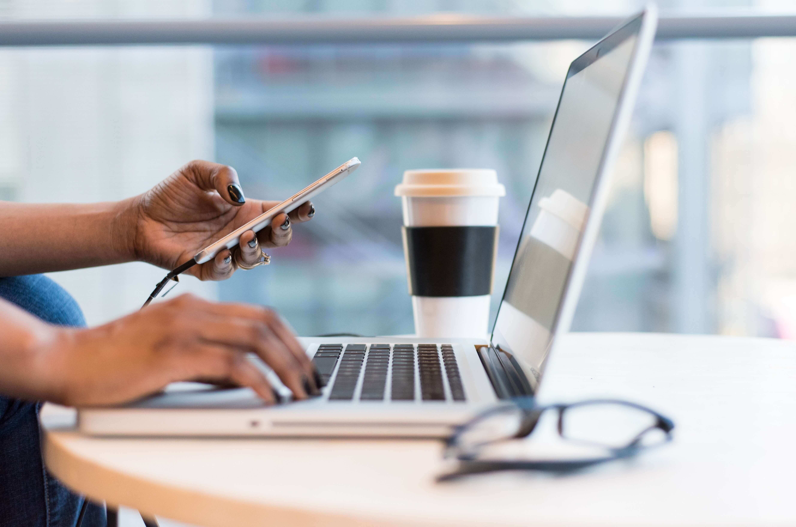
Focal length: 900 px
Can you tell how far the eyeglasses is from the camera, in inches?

18.4 in.

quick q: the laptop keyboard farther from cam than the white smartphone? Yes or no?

No.

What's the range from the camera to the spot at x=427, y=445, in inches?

17.5 in.

